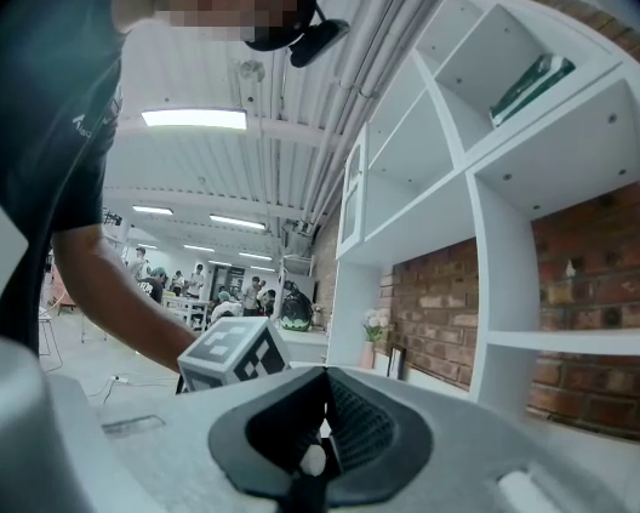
does the point at (270, 274) sit closer to the lens than the point at (371, 360) does

No.

does the point at (244, 226) sit closer to the lens than the point at (467, 235) does

No.

does the point at (376, 206) sit closer to the lens than the point at (266, 210) does

Yes.

200cm: is the point at (267, 189) farther than that from the camera?

Yes.

Kindly provide the distance between the point at (371, 360) and the point at (270, 274).

435cm.

